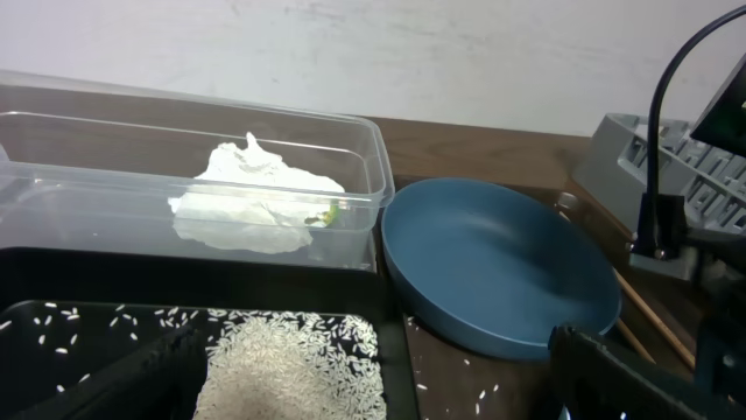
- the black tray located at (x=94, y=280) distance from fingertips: 24.4 centimeters
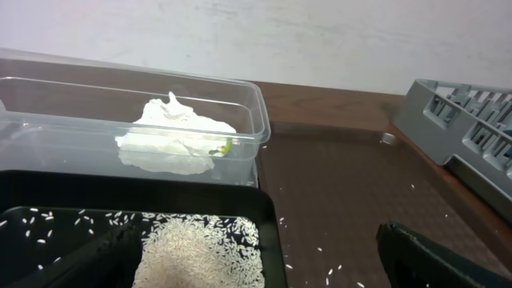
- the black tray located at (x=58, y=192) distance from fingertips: 24.8 centimeters
